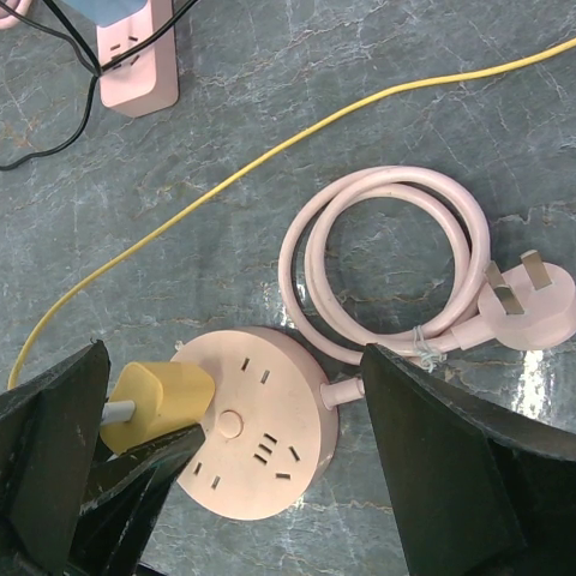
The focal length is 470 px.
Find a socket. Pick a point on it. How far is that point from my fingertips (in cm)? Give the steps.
Where the fingertips would meet: at (235, 354), depth ≈ 14.9 cm
Socket: at (269, 425), depth ≈ 23.8 cm
Forward = object depth - fingertip depth = 23.8 - 14.9 = 8.9 cm
Right of the fingertips ≈ 1.6 cm
Down from the fingertips ≈ 4.9 cm
Distance = √(forward² + right² + down²) = √(8.9² + 1.6² + 4.9²) = 10.3 cm
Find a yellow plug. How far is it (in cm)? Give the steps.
Position in the image: (169, 393)
Edges: (139, 362), (167, 432)
Apparent span = √((167 - 139)² + (432 - 362)²) = 75 px
Real span ≈ 3.5 cm
Depth = focal length · real span / apparent span = 470 · 3.5 / 75 = 21.9 cm
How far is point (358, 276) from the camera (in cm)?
24.7
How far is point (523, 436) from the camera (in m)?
0.076
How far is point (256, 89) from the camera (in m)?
0.276
